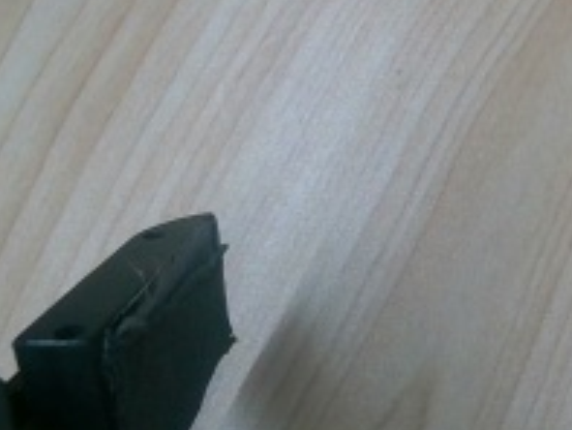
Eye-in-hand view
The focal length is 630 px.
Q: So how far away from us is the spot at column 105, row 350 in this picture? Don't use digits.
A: Seven centimetres.
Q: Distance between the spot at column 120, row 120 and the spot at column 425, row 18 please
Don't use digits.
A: Seven centimetres.
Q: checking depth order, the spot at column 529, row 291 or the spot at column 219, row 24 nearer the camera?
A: The spot at column 529, row 291.
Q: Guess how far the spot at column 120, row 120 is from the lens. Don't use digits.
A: Fourteen centimetres.
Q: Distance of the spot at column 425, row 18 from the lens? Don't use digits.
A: Thirteen centimetres.
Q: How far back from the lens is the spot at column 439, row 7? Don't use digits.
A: Thirteen centimetres.
